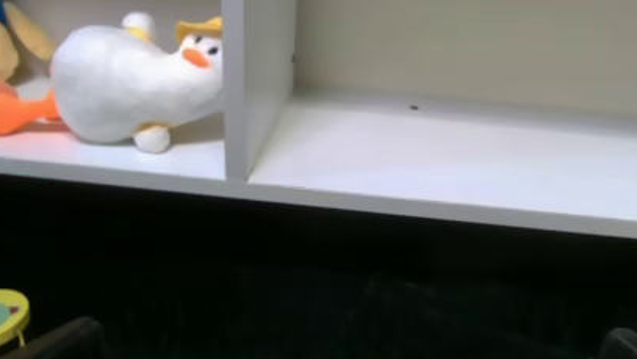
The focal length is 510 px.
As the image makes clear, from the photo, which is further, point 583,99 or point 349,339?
point 583,99

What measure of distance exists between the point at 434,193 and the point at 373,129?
100 mm

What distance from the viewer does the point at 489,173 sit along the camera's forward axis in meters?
0.341

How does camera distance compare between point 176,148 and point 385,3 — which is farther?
point 385,3

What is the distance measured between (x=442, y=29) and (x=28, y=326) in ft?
1.228

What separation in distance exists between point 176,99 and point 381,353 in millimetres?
204

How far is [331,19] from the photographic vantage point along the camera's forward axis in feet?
1.441

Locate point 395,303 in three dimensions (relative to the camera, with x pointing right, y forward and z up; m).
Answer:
(0.054, 0.355, -0.086)

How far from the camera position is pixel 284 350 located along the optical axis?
1.042 feet

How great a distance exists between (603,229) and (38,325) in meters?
0.355

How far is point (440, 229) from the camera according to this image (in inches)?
16.91

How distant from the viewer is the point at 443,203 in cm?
30.6

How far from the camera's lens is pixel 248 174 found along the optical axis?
1.040 ft

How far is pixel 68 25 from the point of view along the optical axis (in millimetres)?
450

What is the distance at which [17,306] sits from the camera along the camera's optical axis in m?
0.323

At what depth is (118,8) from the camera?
0.440 meters

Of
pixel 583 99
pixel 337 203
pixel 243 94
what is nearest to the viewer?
pixel 243 94

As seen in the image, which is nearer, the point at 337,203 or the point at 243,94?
the point at 243,94

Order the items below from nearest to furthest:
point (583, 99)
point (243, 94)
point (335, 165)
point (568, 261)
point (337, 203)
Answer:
point (243, 94), point (337, 203), point (335, 165), point (568, 261), point (583, 99)

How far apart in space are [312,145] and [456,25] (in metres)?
0.173

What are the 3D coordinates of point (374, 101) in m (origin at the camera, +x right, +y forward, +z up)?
(0.051, 0.450, 0.069)

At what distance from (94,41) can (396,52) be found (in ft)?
0.788

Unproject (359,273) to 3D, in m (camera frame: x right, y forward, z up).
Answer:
(0.031, 0.383, -0.070)
